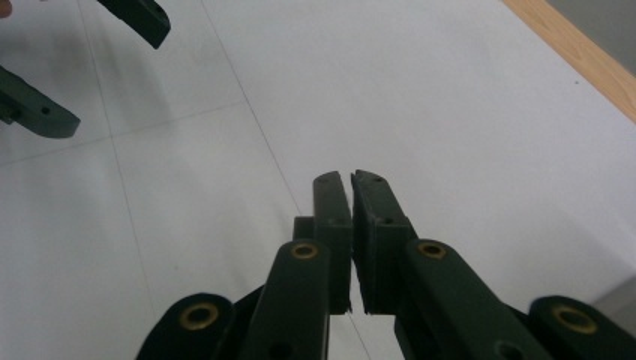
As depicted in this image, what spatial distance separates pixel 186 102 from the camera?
0.757ft

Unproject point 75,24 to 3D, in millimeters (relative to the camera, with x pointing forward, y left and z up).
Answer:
(250, 187, 120)

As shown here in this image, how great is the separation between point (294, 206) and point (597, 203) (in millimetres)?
220

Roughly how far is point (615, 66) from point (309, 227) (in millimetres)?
437

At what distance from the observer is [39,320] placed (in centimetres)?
15.9

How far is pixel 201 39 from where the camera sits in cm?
26.1

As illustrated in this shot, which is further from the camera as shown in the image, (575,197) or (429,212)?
(575,197)

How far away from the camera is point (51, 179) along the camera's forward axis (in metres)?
0.192

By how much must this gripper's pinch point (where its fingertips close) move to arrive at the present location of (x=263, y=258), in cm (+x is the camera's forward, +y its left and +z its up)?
(7.4, 4.0, -3.9)

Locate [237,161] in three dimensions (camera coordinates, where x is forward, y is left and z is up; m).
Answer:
(0.214, 0.052, 0.012)

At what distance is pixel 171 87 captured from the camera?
0.771ft

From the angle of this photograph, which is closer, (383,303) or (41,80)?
(383,303)

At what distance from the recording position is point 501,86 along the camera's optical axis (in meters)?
0.281

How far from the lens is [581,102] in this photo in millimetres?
284

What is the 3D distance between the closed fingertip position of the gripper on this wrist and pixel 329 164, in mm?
111

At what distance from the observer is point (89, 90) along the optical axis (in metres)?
0.225

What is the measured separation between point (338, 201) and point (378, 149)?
150mm

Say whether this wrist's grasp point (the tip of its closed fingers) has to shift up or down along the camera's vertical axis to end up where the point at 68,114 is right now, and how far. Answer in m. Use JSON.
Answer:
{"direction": "up", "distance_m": 0.034}

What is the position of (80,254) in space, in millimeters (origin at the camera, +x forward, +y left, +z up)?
(175, 128, -41)

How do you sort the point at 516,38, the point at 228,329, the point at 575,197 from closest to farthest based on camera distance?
the point at 228,329 < the point at 575,197 < the point at 516,38

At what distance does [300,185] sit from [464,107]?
0.502ft

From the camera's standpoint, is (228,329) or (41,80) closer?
(228,329)

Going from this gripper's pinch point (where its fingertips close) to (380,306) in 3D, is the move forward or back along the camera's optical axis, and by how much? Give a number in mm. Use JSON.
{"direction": "back", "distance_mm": 35}

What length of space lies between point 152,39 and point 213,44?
7.4 centimetres

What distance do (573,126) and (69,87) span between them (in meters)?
0.387

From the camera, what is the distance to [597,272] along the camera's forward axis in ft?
0.683

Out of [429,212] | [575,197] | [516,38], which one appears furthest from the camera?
[516,38]
